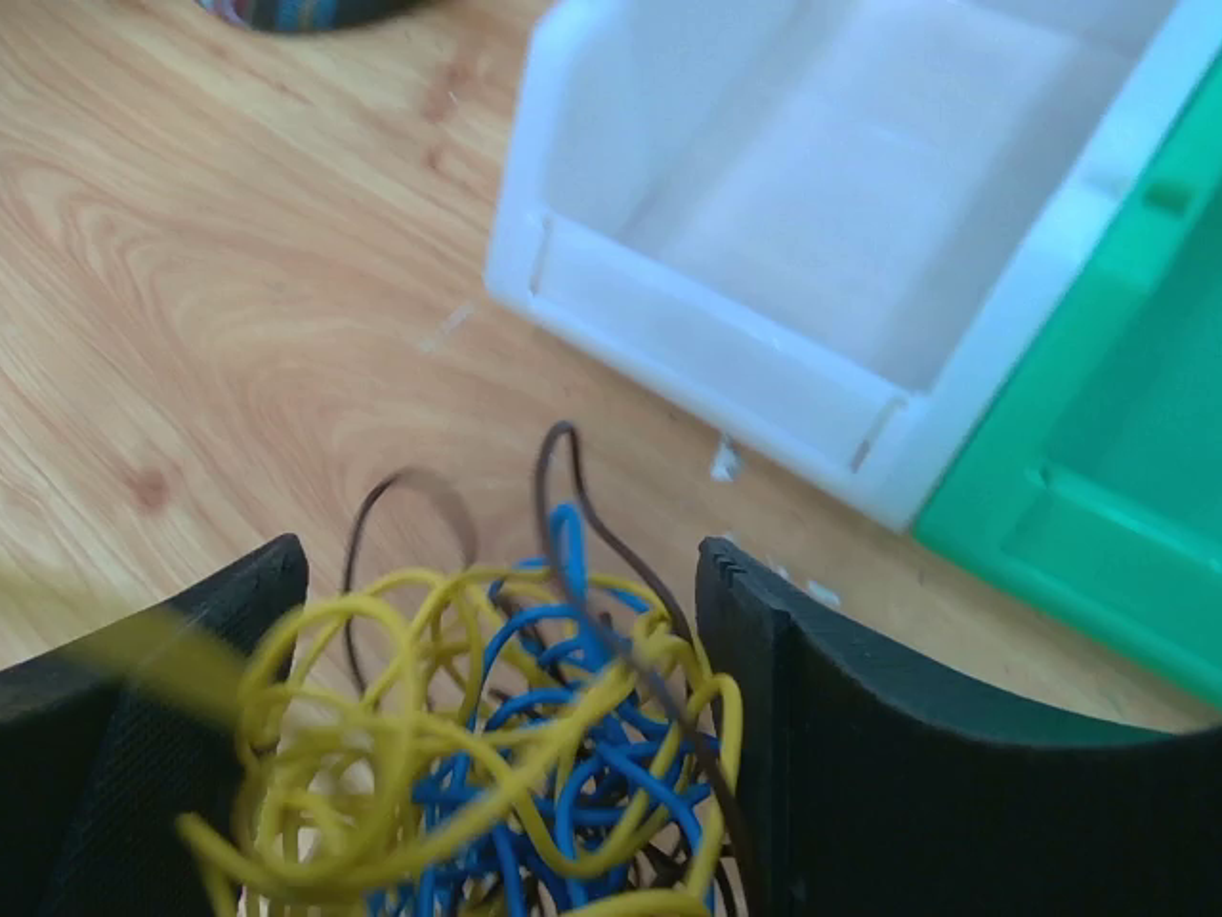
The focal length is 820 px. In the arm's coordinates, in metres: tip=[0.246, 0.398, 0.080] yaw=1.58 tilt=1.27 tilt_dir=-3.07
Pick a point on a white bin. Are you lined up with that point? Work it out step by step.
White bin: pixel (820, 180)
Going straight down, the gripper lands at: (565, 632)
Error right in the picture ≈ 0.079 m
Error up in the picture ≈ 0.129 m
Picture right, in the arm's axes = (cos(yaw), sin(yaw)) = (cos(1.58), sin(1.58)) = (-0.009, 1.000)
Picture up, in the arm's axes = (-sin(yaw), cos(yaw)) = (-1.000, -0.009)
Move = error right * picture right + error up * picture up = 0.079 * (-0.009, 1.000) + 0.129 * (-1.000, -0.009) = (-0.130, 0.078) m
Target = tip + move = (0.246, 0.398) + (-0.130, 0.078) = (0.116, 0.476) m
Distance to move = sqrt((-0.130)^2 + 0.078^2) = 0.152 m
Lined up (within 0.02 m)? 0.152 >= 0.02, so no
